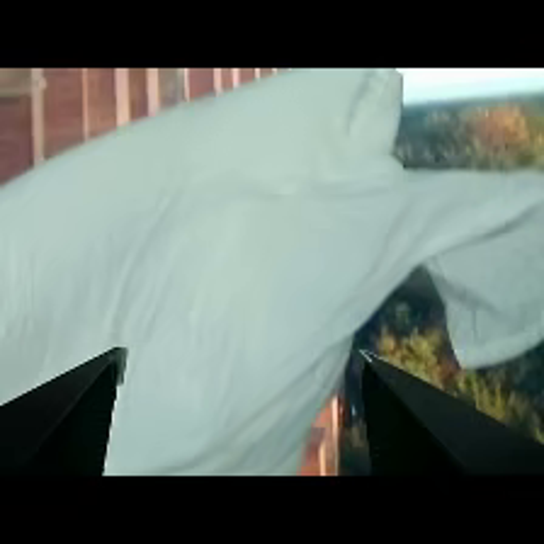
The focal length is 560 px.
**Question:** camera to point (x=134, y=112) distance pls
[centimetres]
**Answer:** Roughly 41.2 centimetres

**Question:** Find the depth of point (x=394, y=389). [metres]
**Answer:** Roughly 0.142 metres

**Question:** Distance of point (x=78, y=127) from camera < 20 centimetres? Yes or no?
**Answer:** No

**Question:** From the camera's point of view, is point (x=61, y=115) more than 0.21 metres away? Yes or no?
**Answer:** Yes

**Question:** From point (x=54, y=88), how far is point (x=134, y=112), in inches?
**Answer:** Roughly 2.7 inches

